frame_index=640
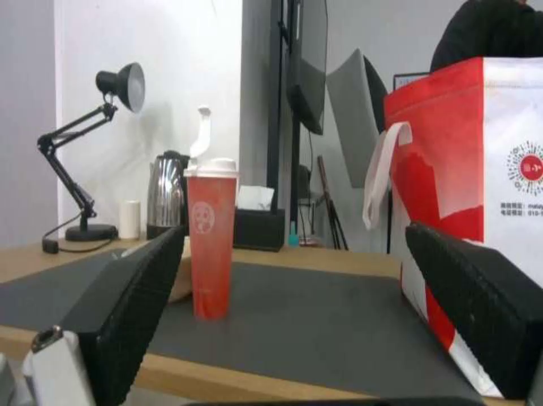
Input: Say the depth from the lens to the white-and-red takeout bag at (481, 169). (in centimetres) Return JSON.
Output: {"answer_cm": 30.0}
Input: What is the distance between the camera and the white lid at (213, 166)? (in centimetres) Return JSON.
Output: {"answer_cm": 40.5}
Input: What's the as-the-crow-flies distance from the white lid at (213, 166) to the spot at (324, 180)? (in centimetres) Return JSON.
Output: {"answer_cm": 249.7}
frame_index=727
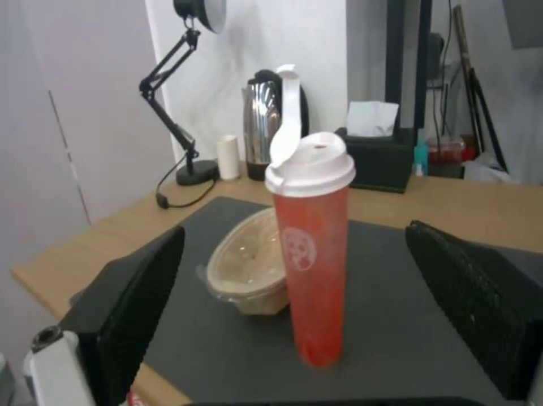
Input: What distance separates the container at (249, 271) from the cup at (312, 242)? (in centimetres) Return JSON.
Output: {"answer_cm": 20.6}
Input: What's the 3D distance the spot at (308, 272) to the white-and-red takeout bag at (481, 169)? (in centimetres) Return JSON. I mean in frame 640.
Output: {"answer_cm": 42.8}
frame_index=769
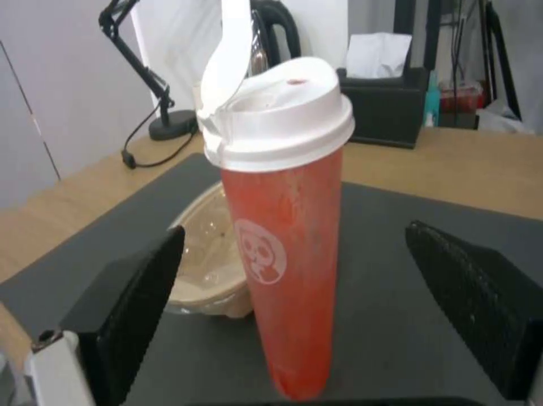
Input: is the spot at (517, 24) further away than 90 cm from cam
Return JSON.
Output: {"answer": true}
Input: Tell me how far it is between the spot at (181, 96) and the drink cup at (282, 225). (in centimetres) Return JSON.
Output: {"answer_cm": 100.4}
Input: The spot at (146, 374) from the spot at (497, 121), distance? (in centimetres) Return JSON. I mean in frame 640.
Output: {"answer_cm": 45.0}
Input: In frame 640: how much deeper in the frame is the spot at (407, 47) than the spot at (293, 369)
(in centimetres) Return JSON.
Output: {"answer_cm": 235.3}
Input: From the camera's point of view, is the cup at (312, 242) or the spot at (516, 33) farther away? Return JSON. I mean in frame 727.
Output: {"answer": "spot at (516, 33)"}
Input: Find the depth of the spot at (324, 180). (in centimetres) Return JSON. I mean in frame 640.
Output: {"answer_cm": 281.9}
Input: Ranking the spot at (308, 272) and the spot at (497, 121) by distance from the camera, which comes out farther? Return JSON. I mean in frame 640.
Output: {"answer": "spot at (308, 272)"}
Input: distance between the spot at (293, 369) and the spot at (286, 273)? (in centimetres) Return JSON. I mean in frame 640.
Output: {"answer_cm": 33.2}
